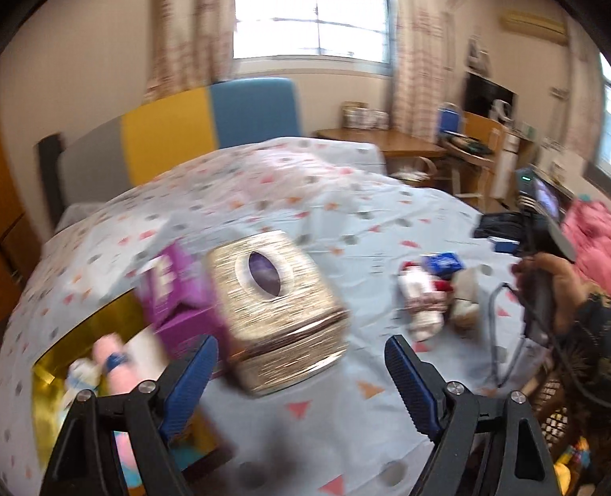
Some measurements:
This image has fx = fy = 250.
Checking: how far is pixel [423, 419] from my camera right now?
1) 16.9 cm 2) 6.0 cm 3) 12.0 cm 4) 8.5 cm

2)

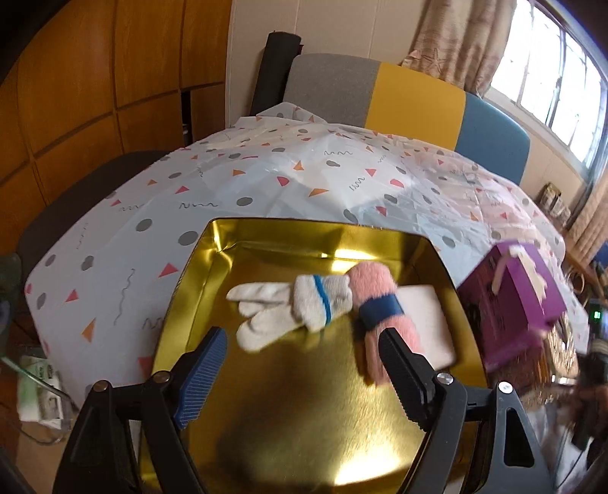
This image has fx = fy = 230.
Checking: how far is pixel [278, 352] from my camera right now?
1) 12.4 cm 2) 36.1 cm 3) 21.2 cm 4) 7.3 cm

3)

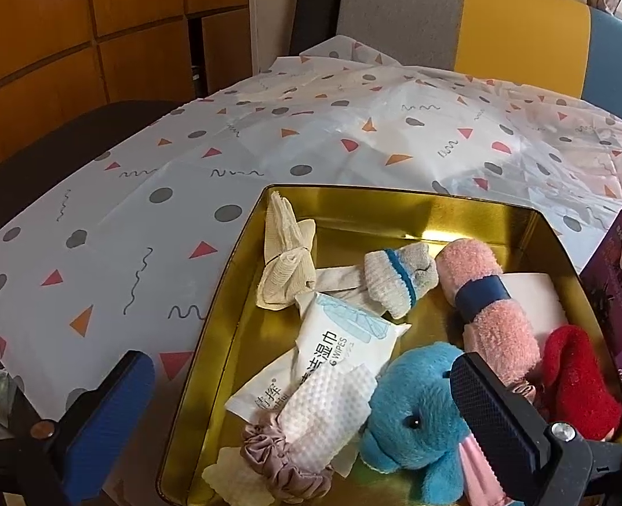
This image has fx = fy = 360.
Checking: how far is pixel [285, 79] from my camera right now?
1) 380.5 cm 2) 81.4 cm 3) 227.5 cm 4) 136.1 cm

2)

